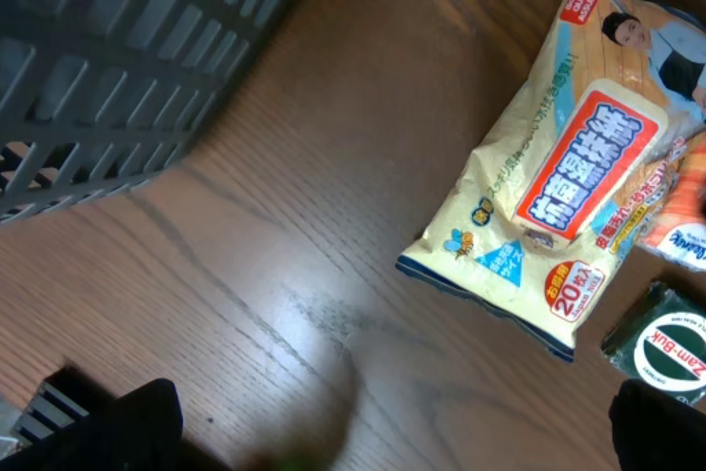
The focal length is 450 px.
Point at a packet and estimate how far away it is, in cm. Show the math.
Position in the image: (606, 109)
Endpoints: (504, 113), (653, 209)
Size in pixels = sqrt((653 - 504)**2 + (209 - 113)**2) = 177 px
Physical size ~ 10.6 cm
Depth = focal length * physical size / size in pixels = 450 * 10.6 / 177 = 26.9 cm
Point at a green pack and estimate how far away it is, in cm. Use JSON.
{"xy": [670, 346], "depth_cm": 28.8}
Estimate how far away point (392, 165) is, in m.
0.309
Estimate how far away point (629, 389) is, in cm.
8.8
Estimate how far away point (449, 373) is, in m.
0.333
